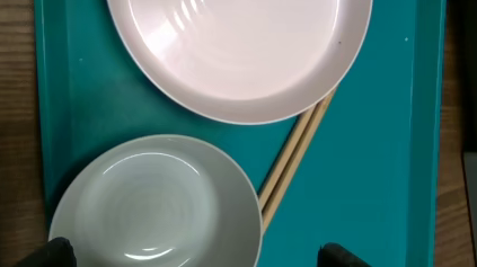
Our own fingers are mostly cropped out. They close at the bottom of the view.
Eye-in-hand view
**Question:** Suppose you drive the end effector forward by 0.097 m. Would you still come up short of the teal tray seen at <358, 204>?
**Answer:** Yep.

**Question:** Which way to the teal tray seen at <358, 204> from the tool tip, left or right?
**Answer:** Right.

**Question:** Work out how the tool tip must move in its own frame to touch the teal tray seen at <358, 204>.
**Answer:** Right by 0.131 m, then down by 0.114 m, then forward by 0.169 m.

